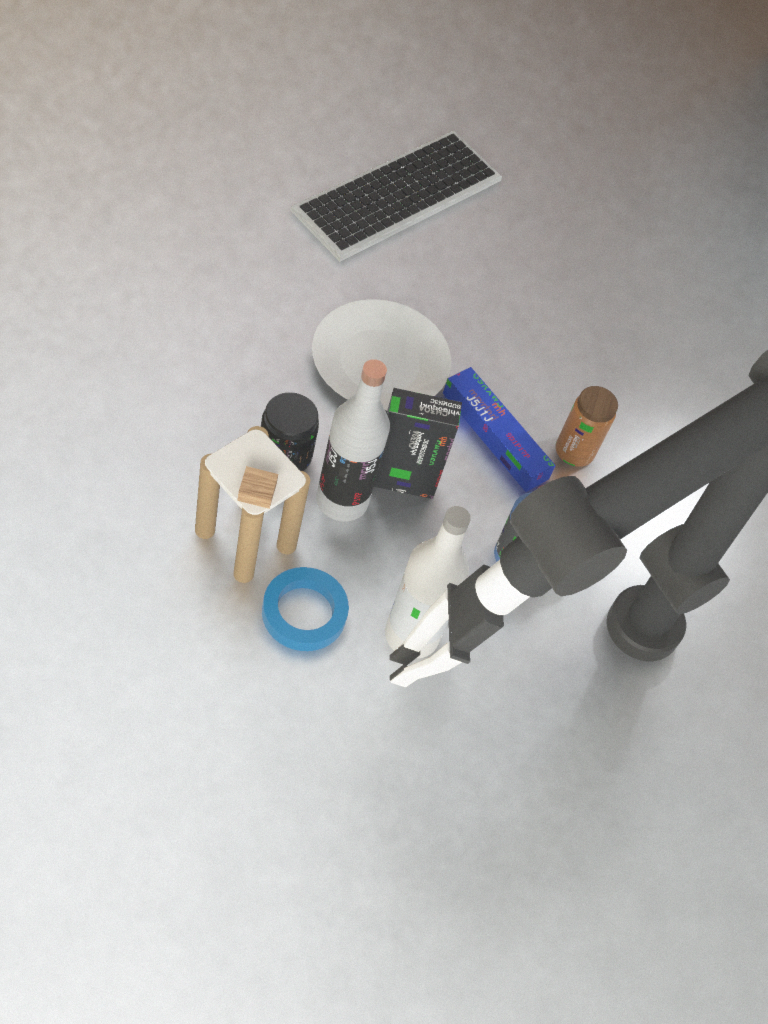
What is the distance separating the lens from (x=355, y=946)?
159.4 centimetres

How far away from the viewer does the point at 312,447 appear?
190.0cm

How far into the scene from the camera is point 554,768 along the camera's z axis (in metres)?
1.76

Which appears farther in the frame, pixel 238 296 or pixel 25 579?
pixel 238 296

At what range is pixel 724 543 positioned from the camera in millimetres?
1636

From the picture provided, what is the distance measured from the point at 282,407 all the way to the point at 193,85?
30.47 inches

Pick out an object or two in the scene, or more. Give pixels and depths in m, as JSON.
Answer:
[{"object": "bottle", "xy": [429, 579], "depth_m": 1.646}]

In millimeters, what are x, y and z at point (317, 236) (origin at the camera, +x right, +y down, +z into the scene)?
(-107, -445, 2179)

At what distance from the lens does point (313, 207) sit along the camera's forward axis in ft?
7.22

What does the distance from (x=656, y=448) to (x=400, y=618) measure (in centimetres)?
51.2

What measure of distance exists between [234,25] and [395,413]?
1019 millimetres

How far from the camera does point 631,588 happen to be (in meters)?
1.88

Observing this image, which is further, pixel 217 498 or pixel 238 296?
pixel 238 296

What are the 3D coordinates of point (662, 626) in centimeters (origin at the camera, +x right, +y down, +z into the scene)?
(37.6, 15.5, 182.1)

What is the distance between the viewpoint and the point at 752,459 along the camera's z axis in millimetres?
1492

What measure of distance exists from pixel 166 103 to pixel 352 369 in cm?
62.8

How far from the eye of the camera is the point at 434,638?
69.66 inches
